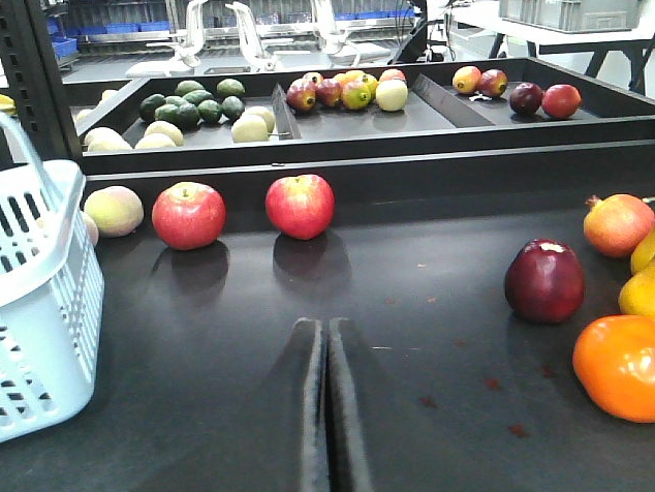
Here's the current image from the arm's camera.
At what distance from the camera does the spot at pixel <243, 358> appear, in centimetres?
Answer: 52.3 cm
Judge whether the spot at pixel <333, 104> lies more than 100 cm away from the camera.
Answer: Yep
Is it the case that the spot at pixel <97, 317> lies farther from the camera than the spot at pixel <135, 95>?
Answer: Nope
How far does the spot at pixel <98, 136> lie from the point of view of this shot, in centimetres?
Answer: 97.1 cm
The spot at pixel <44, 340>: less than 100 cm from camera?
Answer: Yep
